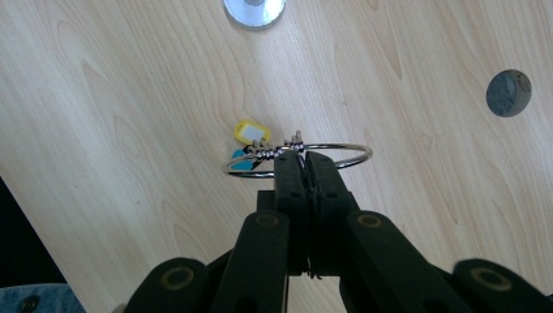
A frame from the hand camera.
Query: Does the yellow tag appear to the left or to the right of the small grey disc in the frame?
1) left 2) right
Result: 1
Query: Would a 9 centimetres gap between the fingers be too small for the small grey disc?
1) No 2) Yes
Result: 1
